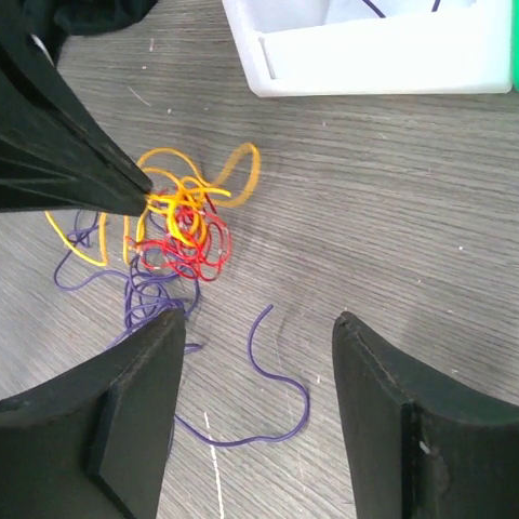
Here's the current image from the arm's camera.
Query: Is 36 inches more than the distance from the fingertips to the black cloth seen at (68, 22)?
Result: Yes
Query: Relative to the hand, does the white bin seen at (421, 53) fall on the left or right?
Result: right
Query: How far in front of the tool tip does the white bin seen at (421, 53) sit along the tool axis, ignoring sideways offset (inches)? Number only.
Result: 3.5
